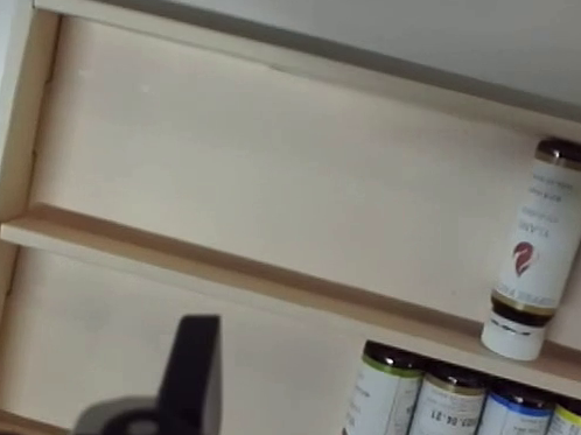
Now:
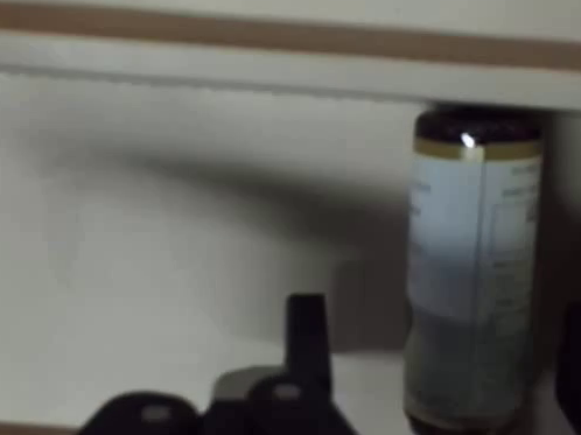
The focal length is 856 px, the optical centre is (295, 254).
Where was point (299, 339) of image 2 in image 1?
on the gripper
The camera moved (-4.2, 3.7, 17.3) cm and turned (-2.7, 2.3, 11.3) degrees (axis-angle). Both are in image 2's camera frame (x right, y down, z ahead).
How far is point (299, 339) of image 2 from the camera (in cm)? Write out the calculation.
Same point in image 1: it moves with the camera, so can't triangulate
Depth by eye ≈ 14.5 cm
